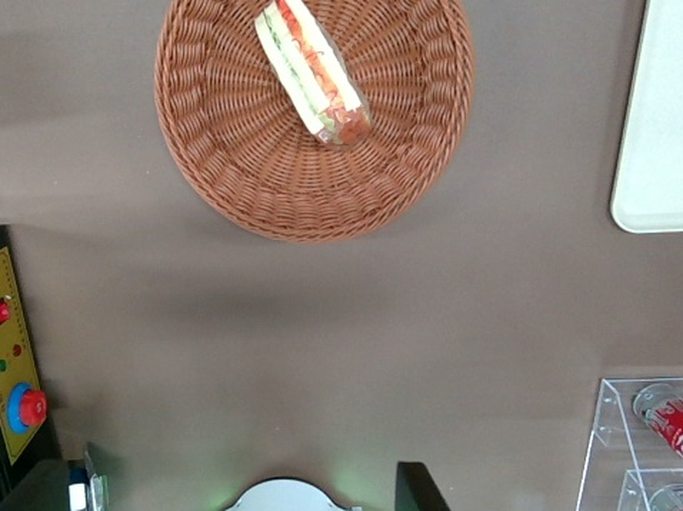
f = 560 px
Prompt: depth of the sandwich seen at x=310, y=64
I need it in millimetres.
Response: 463 mm.

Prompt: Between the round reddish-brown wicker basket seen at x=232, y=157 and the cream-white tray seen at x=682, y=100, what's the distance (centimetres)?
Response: 45.5 cm.

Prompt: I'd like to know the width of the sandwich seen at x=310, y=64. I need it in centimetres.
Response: 5.3 cm.

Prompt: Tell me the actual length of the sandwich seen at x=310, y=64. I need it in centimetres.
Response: 14.8 cm.

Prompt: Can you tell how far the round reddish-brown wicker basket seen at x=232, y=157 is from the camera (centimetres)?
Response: 57.8 cm.

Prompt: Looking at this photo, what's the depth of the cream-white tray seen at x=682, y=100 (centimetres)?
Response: 55.0 cm.

